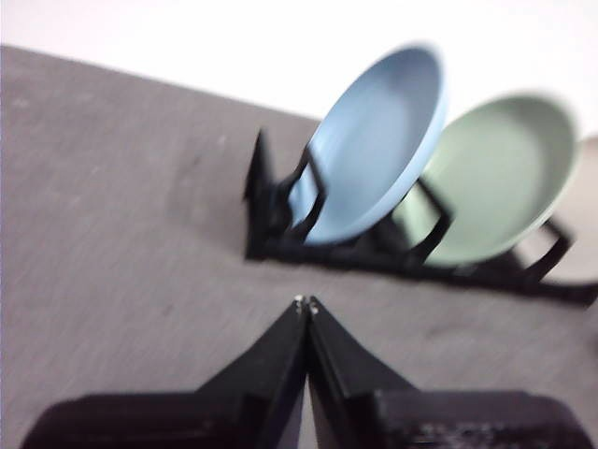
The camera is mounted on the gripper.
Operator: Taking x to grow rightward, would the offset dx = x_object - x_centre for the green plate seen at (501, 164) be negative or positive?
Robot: Positive
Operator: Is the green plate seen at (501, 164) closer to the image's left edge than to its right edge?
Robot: No
